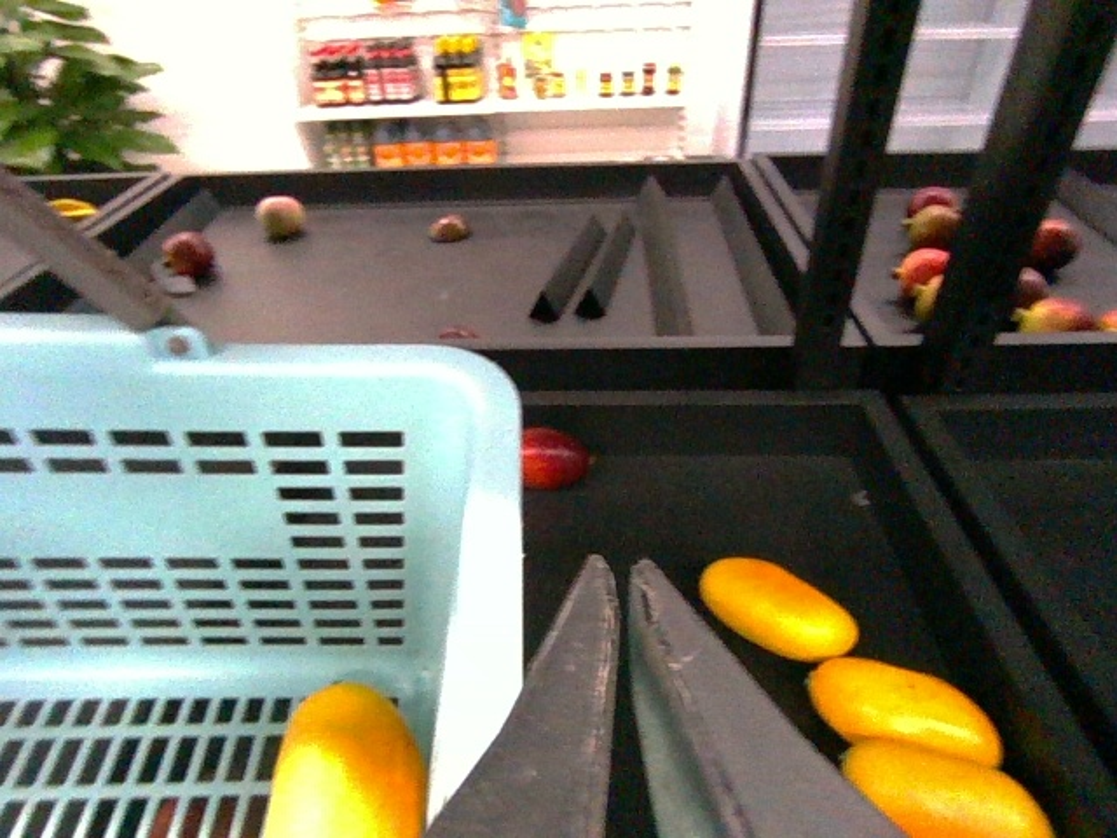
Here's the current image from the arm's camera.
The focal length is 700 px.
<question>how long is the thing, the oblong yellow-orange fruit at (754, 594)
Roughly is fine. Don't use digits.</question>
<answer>Twelve centimetres.</answer>
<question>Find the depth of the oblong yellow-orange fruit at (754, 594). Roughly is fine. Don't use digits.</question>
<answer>Fifty-five centimetres.</answer>
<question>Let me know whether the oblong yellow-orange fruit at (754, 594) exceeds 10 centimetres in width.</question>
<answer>No.</answer>
